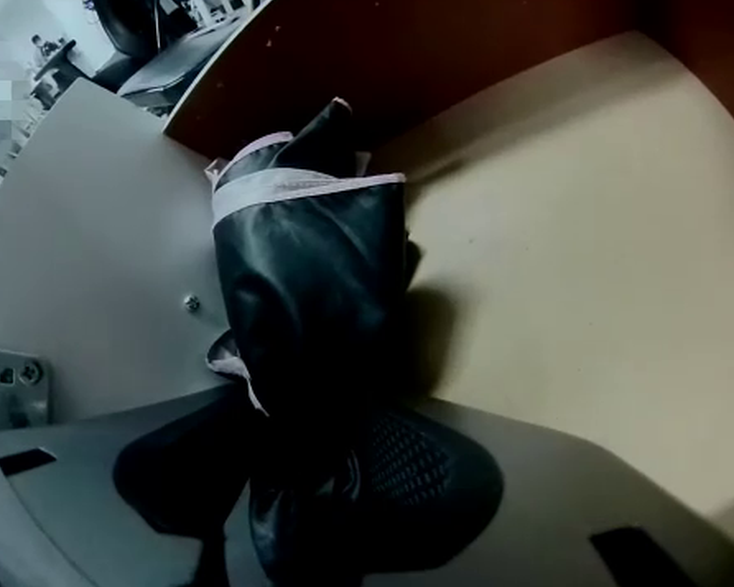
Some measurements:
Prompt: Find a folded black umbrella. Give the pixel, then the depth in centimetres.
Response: (311, 268), 6.2 cm

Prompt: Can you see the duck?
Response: no

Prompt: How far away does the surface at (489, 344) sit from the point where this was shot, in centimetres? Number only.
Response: 10.5

